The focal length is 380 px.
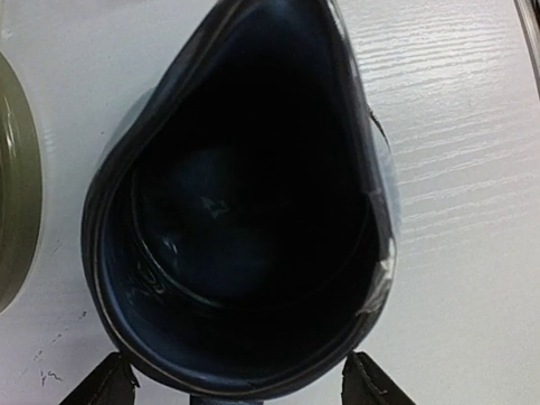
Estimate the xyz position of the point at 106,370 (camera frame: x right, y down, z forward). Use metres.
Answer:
(-0.038, 0.041, 0.079)

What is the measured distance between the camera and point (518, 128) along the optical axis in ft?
0.493

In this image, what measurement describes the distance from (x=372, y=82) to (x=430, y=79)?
0.088 ft

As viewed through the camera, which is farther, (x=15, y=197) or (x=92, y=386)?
(x=15, y=197)

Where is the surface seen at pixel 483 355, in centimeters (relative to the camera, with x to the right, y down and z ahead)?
(11.0, 7.9, 16.5)

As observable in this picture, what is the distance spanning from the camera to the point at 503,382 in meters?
0.168

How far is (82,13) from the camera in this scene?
0.454 feet

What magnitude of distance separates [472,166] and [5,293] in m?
0.217

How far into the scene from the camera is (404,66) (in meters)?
0.145

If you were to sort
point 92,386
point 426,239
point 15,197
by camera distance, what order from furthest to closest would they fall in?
point 426,239 → point 15,197 → point 92,386

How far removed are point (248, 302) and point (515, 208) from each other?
0.130 meters

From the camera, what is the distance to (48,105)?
0.471 ft

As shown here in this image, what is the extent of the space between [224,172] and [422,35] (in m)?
0.102

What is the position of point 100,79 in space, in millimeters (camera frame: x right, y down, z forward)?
(-71, -51, 143)

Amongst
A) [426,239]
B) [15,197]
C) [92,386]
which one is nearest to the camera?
[92,386]

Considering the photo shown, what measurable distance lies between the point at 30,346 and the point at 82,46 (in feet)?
0.489

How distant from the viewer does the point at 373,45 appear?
0.144 m

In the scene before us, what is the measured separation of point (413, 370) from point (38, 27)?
23.9 cm

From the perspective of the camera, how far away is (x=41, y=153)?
146 mm

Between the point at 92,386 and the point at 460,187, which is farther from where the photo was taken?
the point at 460,187

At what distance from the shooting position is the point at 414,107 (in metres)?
0.148

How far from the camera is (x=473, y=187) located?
153 mm

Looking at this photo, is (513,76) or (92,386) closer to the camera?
(92,386)
